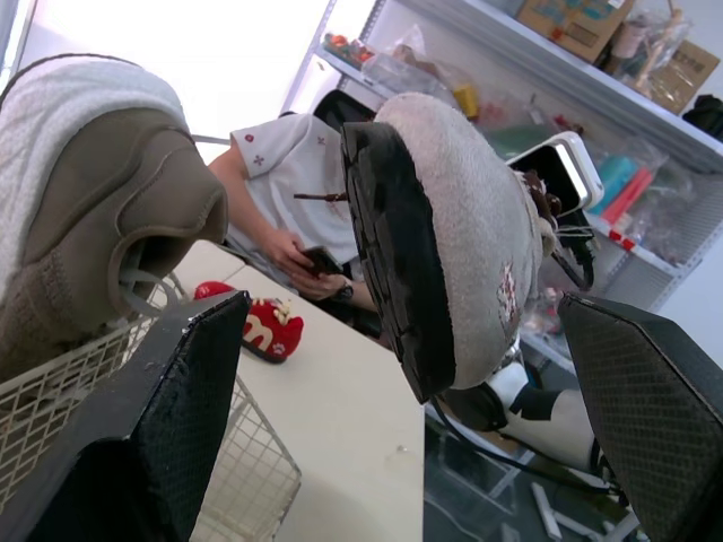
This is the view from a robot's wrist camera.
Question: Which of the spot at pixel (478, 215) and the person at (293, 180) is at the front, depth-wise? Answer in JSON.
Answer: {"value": "spot at pixel (478, 215)"}

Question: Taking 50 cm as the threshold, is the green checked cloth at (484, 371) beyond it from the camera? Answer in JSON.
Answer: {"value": null}

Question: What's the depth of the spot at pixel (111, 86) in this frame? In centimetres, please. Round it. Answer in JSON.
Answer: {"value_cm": 22}

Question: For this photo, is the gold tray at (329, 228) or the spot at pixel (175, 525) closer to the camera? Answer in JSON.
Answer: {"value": null}

